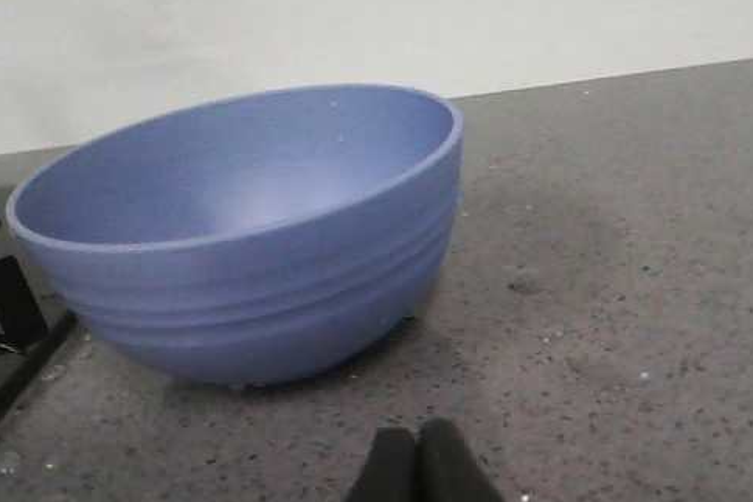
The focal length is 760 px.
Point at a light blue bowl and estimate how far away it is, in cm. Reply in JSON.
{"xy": [244, 240], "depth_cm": 19.0}
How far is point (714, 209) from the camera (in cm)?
33.4
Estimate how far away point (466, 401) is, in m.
0.237
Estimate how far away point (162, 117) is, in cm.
30.6
